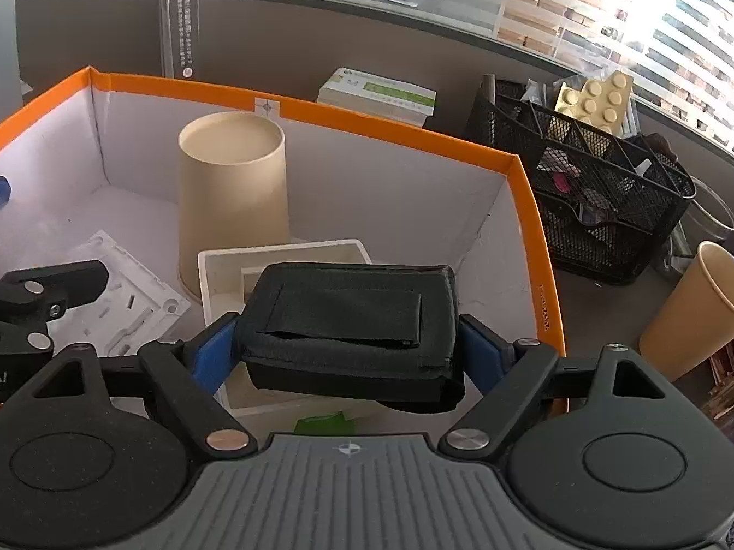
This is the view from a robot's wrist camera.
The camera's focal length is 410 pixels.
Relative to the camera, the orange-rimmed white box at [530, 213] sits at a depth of 17.5 cm.
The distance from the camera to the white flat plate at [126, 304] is 18.0 cm.
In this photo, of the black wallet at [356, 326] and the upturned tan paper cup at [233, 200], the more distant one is the upturned tan paper cup.
